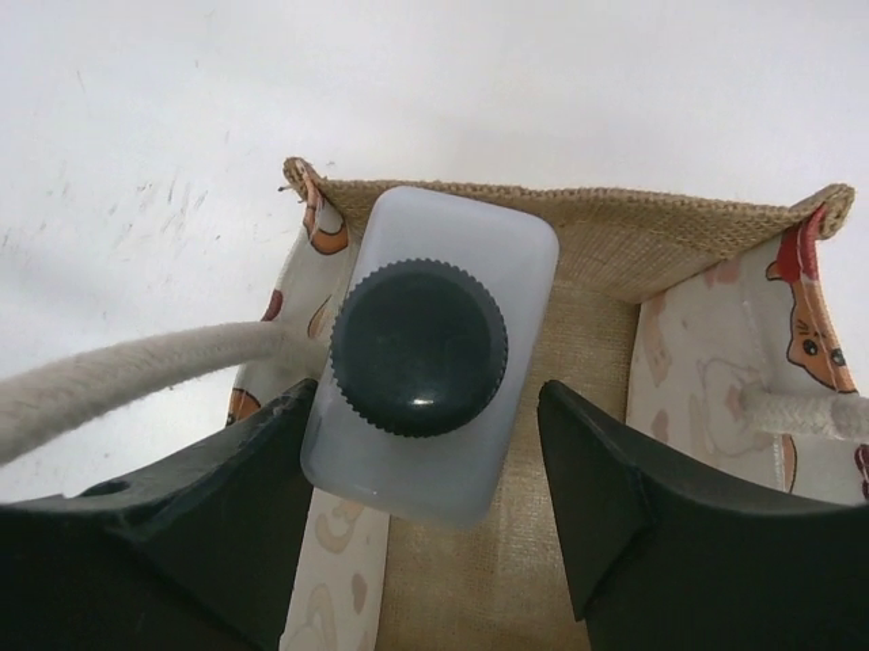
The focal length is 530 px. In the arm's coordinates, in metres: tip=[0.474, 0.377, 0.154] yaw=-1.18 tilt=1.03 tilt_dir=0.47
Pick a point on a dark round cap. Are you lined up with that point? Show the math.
Dark round cap: pixel (418, 346)
Spot straight below the gripper: (431, 391)
Gap right in the picture ≈ 0.005 m (measured parallel to the ground, though from here the point appears left of the landing spot)
Gap up in the picture ≈ 0.007 m
Picture right, in the arm's axes = (cos(yaw), sin(yaw)) = (cos(-1.18), sin(-1.18)) = (0.381, -0.925)
Picture up, in the arm's axes = (-sin(yaw), cos(yaw)) = (0.925, 0.381)
Move = gap right * picture right + gap up * picture up = 0.005 * (0.381, -0.925) + 0.007 * (0.925, 0.381) = (0.008, -0.002) m
New position = tip + move = (0.474, 0.377) + (0.008, -0.002) = (0.482, 0.375) m
Distance to move = sqrt(0.008^2 + (-0.002)^2) = 0.008 m
Lined up (within 0.02 m)? 0.008 < 0.02, so yes
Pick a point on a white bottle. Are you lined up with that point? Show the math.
White bottle: pixel (523, 271)
Spot straight below the gripper: (431, 391)
Gap right in the picture ≈ 0.026 m
Gap up in the picture ≈ 0.025 m
Picture right, in the arm's axes = (cos(yaw), sin(yaw)) = (cos(-1.18), sin(-1.18)) = (0.381, -0.925)
Picture up, in the arm's axes = (-sin(yaw), cos(yaw)) = (0.925, 0.381)
Move = gap right * picture right + gap up * picture up = 0.026 * (0.381, -0.925) + 0.025 * (0.925, 0.381) = (0.033, -0.015) m
New position = tip + move = (0.474, 0.377) + (0.033, -0.015) = (0.507, 0.362) m
Distance to move = sqrt(0.033^2 + (-0.015)^2) = 0.036 m
Lined up (within 0.02 m)? 0.036 >= 0.02, so no
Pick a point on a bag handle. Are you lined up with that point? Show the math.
Bag handle: pixel (122, 380)
Spot straight below the gripper: (431, 391)
Gap right in the picture ≈ -0.040 m
Gap up in the picture ≈ -0.001 m
Picture right, in the arm's axes = (cos(yaw), sin(yaw)) = (cos(-1.18), sin(-1.18)) = (0.381, -0.925)
Picture up, in the arm's axes = (-sin(yaw), cos(yaw)) = (0.925, 0.381)
Move = gap right * picture right + gap up * picture up = -0.040 * (0.381, -0.925) + (-0.001) * (0.925, 0.381) = (-0.016, 0.037) m
New position = tip + move = (0.474, 0.377) + (-0.016, 0.037) = (0.458, 0.414) m
Distance to move = sqrt((-0.016)^2 + 0.037^2) = 0.040 m
Lined up (within 0.02 m)? 0.040 >= 0.02, so no
